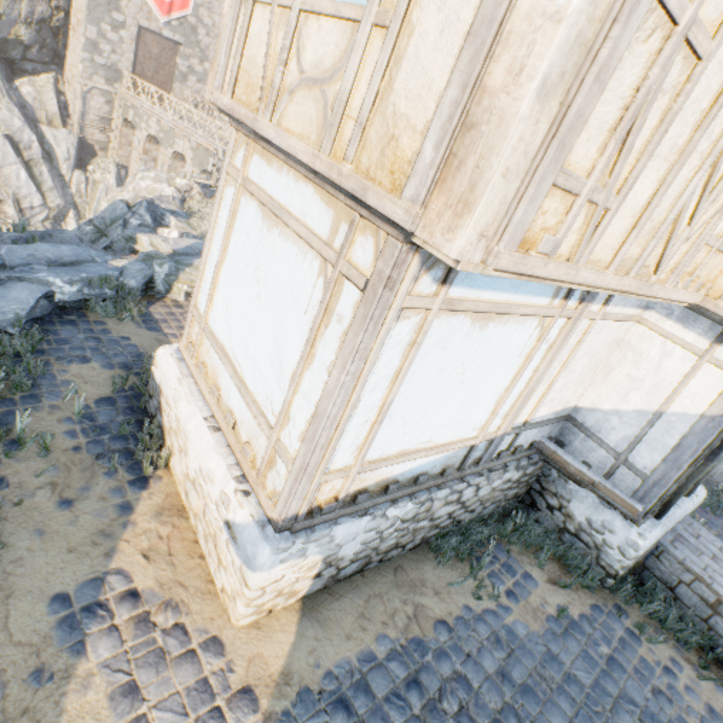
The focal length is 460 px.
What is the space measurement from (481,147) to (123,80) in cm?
3485

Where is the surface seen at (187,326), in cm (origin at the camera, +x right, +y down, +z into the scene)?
(-224, -46, 580)

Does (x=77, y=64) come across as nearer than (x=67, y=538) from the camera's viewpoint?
No

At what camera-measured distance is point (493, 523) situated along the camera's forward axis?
6.76 m

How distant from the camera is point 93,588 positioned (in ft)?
13.9

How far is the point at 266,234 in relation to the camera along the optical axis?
169 inches

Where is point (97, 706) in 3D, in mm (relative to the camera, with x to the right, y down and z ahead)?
(-2004, 2604, 3599)

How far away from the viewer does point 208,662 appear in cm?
412

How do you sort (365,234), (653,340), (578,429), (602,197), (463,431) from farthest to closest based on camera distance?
(578,429)
(653,340)
(463,431)
(365,234)
(602,197)

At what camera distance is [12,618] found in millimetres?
3837

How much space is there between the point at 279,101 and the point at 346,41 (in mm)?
888

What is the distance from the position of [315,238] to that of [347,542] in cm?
305

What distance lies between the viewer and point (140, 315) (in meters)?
8.15

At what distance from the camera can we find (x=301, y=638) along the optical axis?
4587 millimetres

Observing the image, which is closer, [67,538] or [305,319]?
[305,319]

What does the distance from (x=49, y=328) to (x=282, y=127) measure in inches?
215

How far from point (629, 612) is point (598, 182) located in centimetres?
640

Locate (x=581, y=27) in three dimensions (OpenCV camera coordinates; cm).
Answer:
(99, -151, 197)

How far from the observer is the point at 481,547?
6545 mm

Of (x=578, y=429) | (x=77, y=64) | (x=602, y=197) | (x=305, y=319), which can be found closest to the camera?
(x=602, y=197)

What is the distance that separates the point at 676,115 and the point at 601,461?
17.7ft

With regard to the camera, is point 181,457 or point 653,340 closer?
point 181,457

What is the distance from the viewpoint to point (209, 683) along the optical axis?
13.1ft
